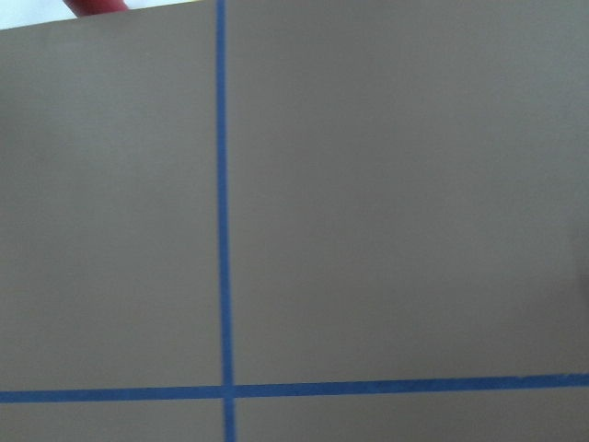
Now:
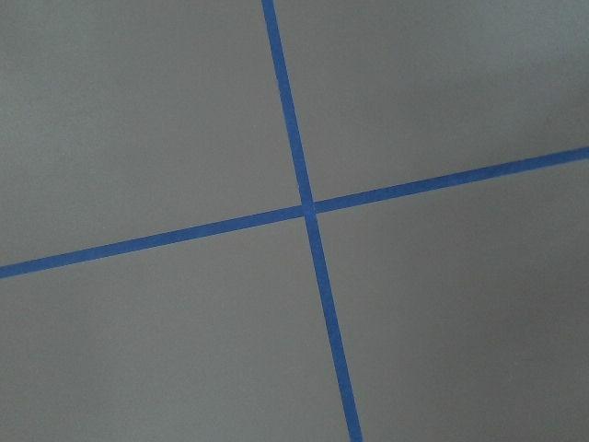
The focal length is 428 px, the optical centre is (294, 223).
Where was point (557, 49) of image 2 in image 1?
[492, 270]
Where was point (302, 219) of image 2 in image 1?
[220, 401]
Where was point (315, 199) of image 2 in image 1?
[236, 382]
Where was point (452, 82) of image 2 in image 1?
[384, 287]
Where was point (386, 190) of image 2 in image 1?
[305, 386]
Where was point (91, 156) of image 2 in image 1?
[46, 302]
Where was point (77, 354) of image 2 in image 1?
out of view
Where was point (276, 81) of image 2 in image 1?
[221, 260]
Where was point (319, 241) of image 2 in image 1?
[232, 427]
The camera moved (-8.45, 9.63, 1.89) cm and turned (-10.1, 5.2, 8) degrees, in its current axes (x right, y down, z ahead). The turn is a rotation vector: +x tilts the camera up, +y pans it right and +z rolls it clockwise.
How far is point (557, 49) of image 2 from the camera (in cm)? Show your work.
Same point in image 1: (492, 270)
Lens distortion: small
With the camera's turn undone = (492, 270) rotated by (10.1, -5.2, -8) degrees = (446, 170)
Disparity in y = 170 - 49 = 121 px
Pixels from centre = 170 - 223 = -53 px
Depth = (focal length * move down - pixels from centre * move ahead) / disparity = (428 * 9.63 - (-53) * 1.89) / 121 = (4121.64 - (-100.17)) / 121 = 4221.81 / 121 = 34.9 cm
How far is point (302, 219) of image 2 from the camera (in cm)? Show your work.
Same point in image 1: (220, 401)
Lens distortion: small
With the camera's turn undone = (220, 401) rotated by (10.1, -5.2, -8) degrees = (204, 331)
Disparity in y = 331 - 219 = 112 px
Pixels from centre = 331 - 223 = 108 px
Depth = (focal length * move down - pixels from centre * move ahead) / disparity = (428 * 9.63 - 108 * 1.89) / 112 = (4121.64 - 204.12) / 112 = 3917.52 / 112 = 35.0 cm
